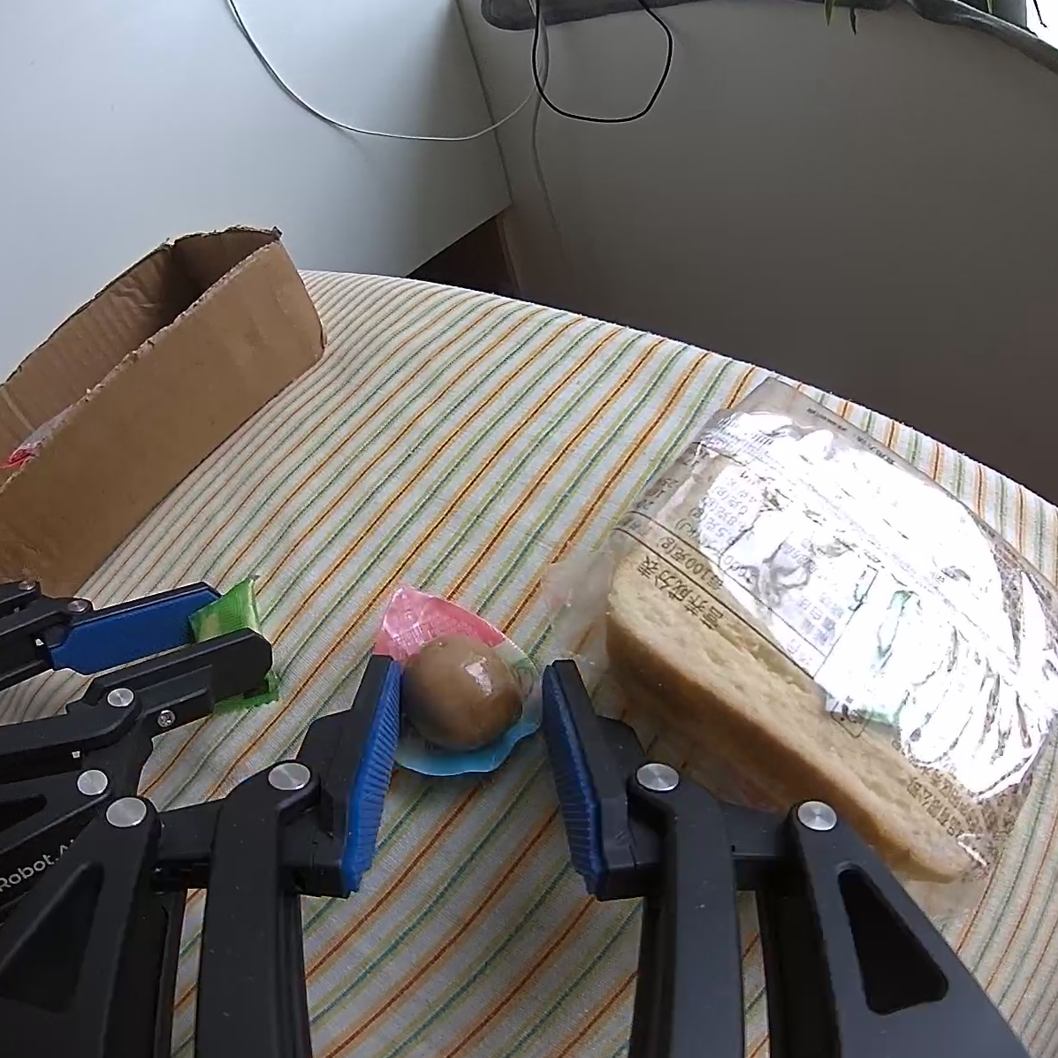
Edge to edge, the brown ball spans twenty-four millimetres.
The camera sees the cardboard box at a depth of one hundred eighty-five millimetres.
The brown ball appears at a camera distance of one hundred fifteen millimetres.
